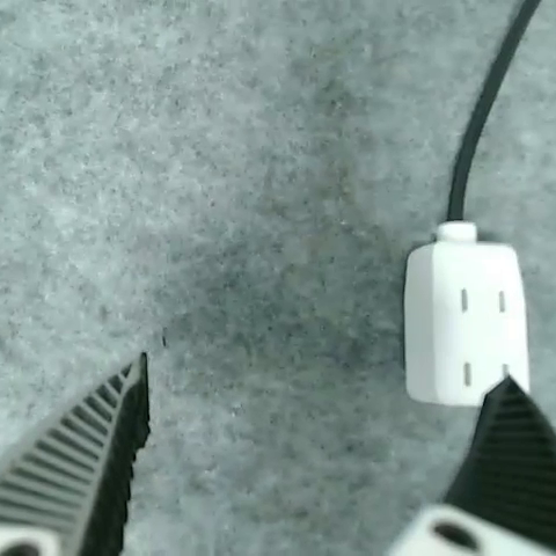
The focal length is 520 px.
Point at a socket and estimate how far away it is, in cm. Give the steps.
Position in the image: (465, 335)
Edges: (461, 221), (468, 405)
Size in pixels = √((468 - 461)² + (405 - 221)²) = 184 px
Physical size ≈ 5.8 cm
Distance from the camera = focal length × physical size / size in pixels = 520 × 5.8 / 184 = 16.4 cm
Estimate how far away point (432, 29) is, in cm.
17.7
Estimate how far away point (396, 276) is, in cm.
17.3
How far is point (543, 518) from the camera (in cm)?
7.6
